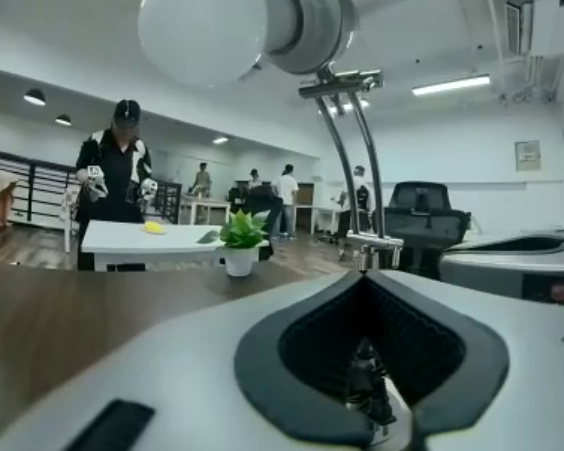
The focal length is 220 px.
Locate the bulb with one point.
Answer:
(202, 20)

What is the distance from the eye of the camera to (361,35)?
7.573ft

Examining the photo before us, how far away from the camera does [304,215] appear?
5395 mm

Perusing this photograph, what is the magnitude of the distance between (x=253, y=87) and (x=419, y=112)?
3583mm

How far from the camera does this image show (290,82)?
4100 mm

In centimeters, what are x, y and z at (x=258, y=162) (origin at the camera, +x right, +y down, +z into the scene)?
(-63.7, -154.5, 562.2)

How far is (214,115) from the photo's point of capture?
13.543 ft

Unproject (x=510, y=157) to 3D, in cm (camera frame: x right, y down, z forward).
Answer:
(383.8, -96.5, 243.3)

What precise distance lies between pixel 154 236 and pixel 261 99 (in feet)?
14.064

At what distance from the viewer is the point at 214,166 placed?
5391 mm

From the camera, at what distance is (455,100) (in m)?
2.953

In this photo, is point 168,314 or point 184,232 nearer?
point 168,314

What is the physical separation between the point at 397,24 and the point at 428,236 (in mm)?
2903

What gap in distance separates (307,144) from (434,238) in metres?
4.777

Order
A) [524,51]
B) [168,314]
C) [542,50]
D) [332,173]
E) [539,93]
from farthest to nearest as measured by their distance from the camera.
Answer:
[332,173], [539,93], [524,51], [542,50], [168,314]

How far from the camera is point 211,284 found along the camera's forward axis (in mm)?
738

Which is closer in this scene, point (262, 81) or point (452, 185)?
point (452, 185)

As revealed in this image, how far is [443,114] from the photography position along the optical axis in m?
3.202
